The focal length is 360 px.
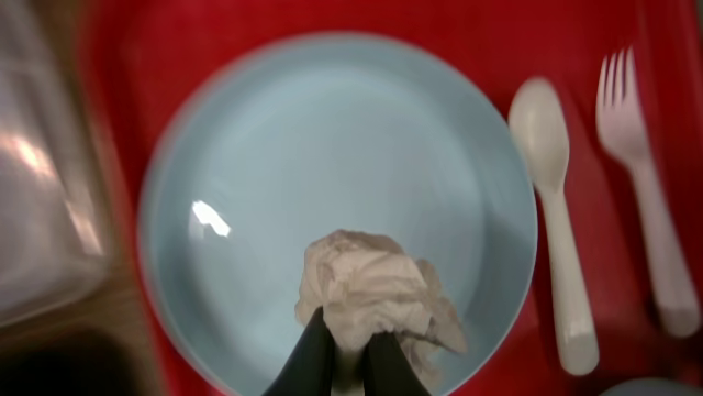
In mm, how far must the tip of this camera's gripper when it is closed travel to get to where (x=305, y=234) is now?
93

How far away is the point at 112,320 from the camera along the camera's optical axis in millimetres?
185

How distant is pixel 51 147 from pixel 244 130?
0.094m

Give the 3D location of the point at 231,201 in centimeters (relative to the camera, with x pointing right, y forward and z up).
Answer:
(-6.2, 18.1, -0.1)

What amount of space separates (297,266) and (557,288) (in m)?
0.138

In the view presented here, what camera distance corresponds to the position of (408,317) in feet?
0.301

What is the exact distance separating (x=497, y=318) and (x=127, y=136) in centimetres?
20.3

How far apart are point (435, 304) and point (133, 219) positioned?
0.476ft

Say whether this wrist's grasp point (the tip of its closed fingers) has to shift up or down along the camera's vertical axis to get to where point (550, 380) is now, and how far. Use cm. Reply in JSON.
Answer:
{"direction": "down", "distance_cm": 6.9}

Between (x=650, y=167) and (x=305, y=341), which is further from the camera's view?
(x=650, y=167)

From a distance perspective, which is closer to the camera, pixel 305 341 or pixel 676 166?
pixel 305 341

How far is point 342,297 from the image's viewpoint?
0.093 meters

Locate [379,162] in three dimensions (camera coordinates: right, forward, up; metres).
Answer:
(0.014, 0.185, 0.019)

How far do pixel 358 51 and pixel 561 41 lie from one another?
0.113 m

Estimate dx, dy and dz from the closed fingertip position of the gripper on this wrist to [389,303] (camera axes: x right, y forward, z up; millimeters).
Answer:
(10, -5, 7)

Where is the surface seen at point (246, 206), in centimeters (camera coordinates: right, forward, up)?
(-5.4, 18.2, -0.4)

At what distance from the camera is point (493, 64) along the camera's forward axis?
18.8cm

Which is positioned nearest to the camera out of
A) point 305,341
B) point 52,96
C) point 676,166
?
point 305,341

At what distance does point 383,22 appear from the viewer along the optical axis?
0.184 meters

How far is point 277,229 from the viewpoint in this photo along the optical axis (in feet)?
0.601

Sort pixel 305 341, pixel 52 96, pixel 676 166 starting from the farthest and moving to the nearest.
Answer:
pixel 676 166 > pixel 52 96 > pixel 305 341

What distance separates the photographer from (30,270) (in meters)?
0.173

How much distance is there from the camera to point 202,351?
169 mm

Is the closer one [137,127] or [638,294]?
[137,127]

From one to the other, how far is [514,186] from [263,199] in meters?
0.127

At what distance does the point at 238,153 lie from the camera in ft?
0.590

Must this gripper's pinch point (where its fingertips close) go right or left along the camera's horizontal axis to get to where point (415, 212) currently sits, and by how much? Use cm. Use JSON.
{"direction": "right", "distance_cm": 3.4}
